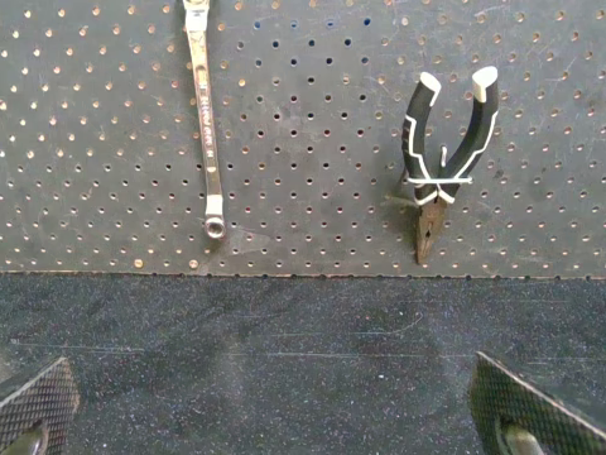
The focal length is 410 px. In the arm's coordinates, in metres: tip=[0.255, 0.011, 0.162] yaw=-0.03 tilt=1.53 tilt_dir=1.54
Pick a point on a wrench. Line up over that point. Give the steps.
Wrench: at (205, 120)
Spot straight below the gripper: below the image
Error right in the image: about -0.059 m
Error up in the image: about 0.245 m
Image right, in the arm's axes = (cos(yaw), sin(yaw)) = (cos(-0.03), sin(-0.03)) = (1.000, -0.030)
Image up, in the arm's axes = (-sin(yaw), cos(yaw)) = (0.030, 1.000)
Move = error right * image right + error up * image up = -0.059 * (1.000, -0.030) + 0.245 * (0.030, 1.000) = (-0.052, 0.247) m
Target = tip + move = (0.255, 0.011) + (-0.052, 0.247) = (0.203, 0.258) m
Distance to move = sqrt((-0.052)^2 + 0.247^2) = 0.252 m
Lined up already (within 0.02 m)? 0.252 >= 0.02, so no
